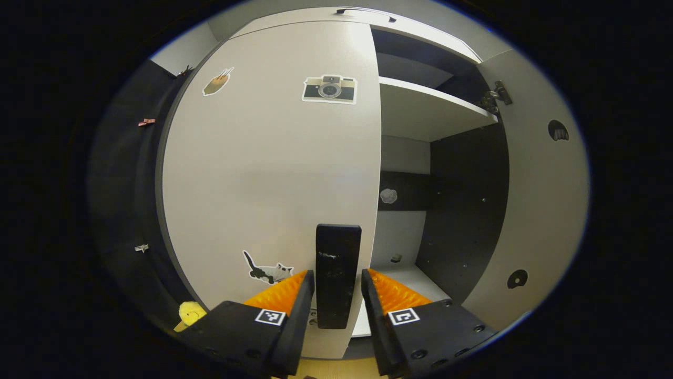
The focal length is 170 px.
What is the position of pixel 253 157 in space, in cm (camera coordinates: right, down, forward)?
(-7.5, -3.5, 13.7)

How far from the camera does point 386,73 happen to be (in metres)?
0.318

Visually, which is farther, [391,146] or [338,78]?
[391,146]

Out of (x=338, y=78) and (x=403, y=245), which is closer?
(x=338, y=78)

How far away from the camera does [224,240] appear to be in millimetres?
144

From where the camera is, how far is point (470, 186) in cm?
27.3

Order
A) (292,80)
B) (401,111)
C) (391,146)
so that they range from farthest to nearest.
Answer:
(391,146)
(401,111)
(292,80)

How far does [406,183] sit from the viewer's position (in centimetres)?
45.1

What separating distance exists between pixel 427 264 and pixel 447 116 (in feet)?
1.462

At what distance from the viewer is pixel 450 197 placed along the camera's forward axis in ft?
1.128

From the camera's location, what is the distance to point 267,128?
135 mm

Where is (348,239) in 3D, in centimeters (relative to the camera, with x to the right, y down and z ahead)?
(0.8, 3.6, 10.6)

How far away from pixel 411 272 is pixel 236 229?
510mm

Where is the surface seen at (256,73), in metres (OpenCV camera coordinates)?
(-0.088, -0.150, 0.127)

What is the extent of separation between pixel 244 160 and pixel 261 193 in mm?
40

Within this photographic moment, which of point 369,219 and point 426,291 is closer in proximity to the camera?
point 369,219

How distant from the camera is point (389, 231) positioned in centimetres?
46.8

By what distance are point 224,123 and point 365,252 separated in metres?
0.203

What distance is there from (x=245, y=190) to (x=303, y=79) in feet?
0.449

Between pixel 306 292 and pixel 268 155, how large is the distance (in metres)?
0.131

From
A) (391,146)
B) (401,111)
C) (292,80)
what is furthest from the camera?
(391,146)

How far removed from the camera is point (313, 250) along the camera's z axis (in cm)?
14.7

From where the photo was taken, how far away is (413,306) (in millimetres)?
68
